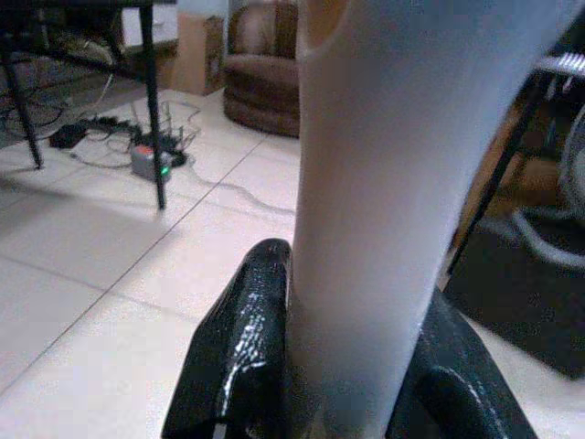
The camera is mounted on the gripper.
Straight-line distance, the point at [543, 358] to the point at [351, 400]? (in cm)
112.6 centimeters
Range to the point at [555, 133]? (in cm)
96.8 centimeters
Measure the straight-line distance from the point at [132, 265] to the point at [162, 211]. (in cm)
27.2 centimeters
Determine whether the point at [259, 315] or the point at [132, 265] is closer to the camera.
The point at [259, 315]
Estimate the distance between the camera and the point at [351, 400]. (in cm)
5.7 centimeters
